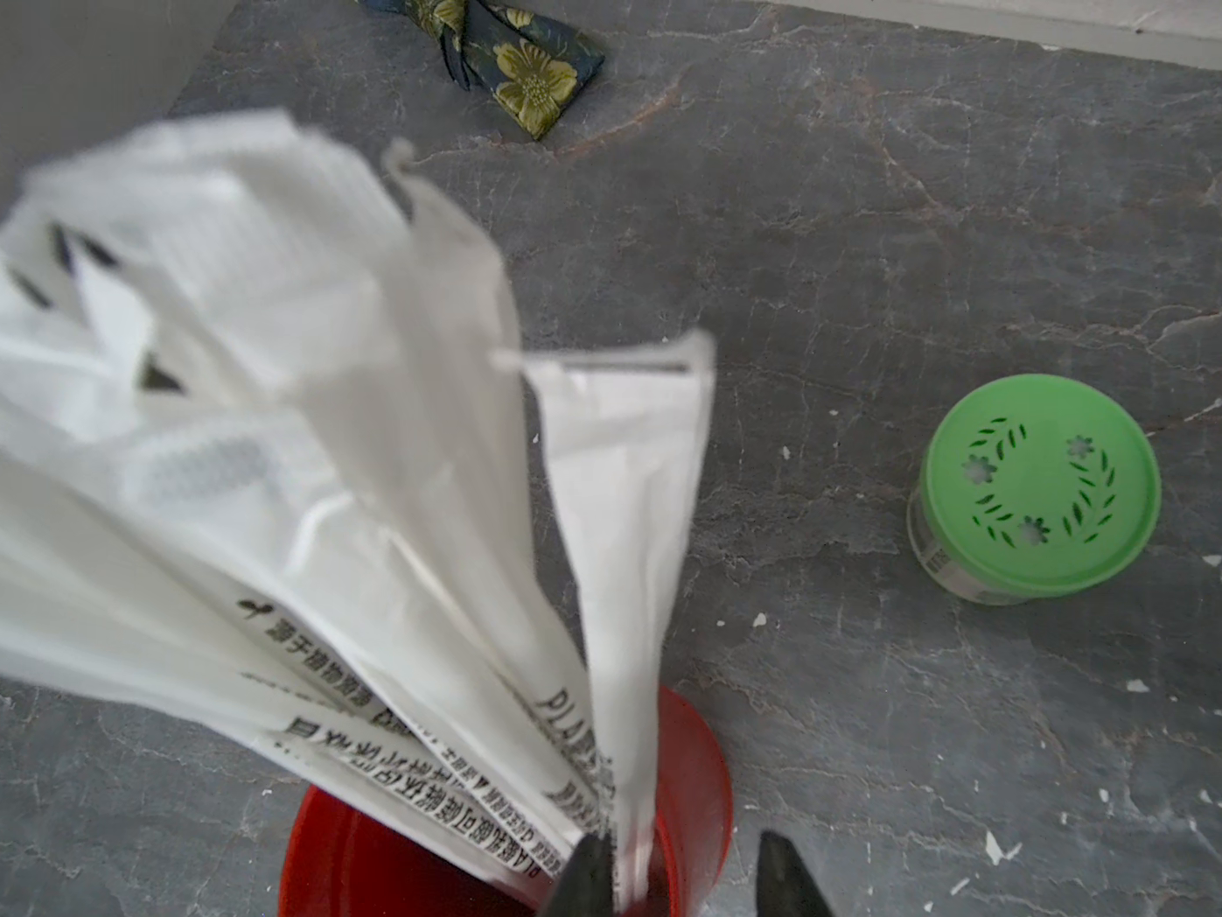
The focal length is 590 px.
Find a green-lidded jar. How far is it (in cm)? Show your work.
Pixel: (1033, 505)
Edge pixels: (1014, 376), (1048, 597)
Apparent span = √((1048 - 1014)² + (597 - 376)²) = 224 px
Real span ≈ 6.7 cm
Distance = focal length × real span / apparent span = 590 × 6.7 / 224 = 17.6 cm
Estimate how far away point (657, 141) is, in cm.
30.5
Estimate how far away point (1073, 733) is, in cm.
21.1
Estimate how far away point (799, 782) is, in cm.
22.3
